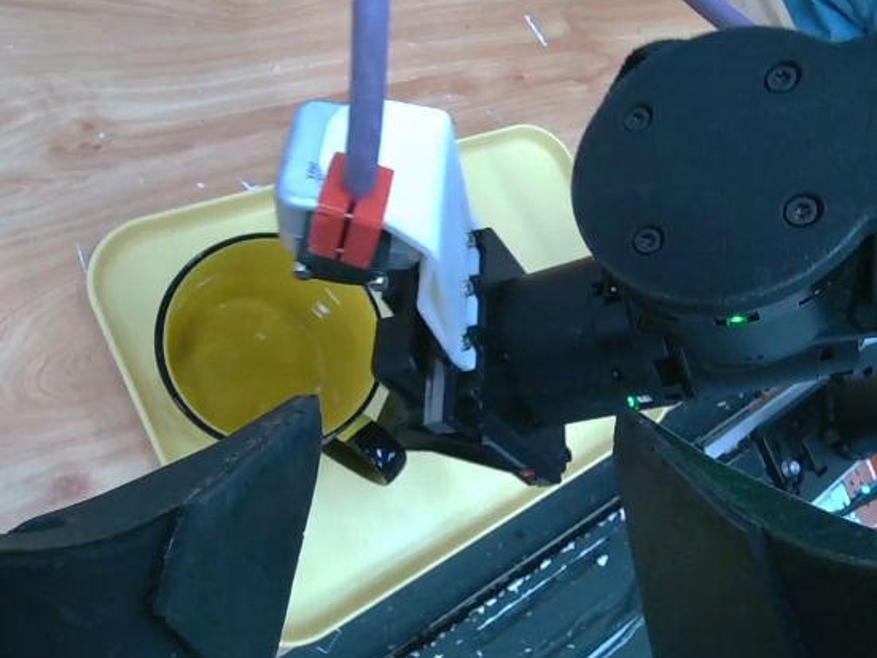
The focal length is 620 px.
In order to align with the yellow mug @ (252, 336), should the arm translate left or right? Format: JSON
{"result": "left"}
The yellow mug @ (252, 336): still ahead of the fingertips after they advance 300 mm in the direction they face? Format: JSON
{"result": false}
